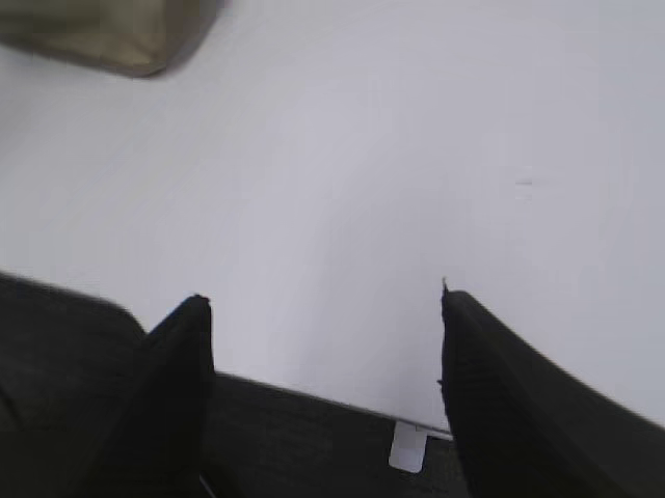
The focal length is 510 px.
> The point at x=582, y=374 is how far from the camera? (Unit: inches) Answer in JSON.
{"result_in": 12.8}
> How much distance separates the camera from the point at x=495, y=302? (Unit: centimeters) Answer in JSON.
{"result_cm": 34.3}
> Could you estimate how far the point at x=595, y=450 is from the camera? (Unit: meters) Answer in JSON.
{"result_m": 0.063}
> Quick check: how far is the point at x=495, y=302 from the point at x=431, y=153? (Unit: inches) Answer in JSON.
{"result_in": 4.7}
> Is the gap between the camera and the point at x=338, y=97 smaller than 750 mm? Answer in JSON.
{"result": true}
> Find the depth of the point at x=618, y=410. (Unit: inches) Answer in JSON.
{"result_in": 3.0}
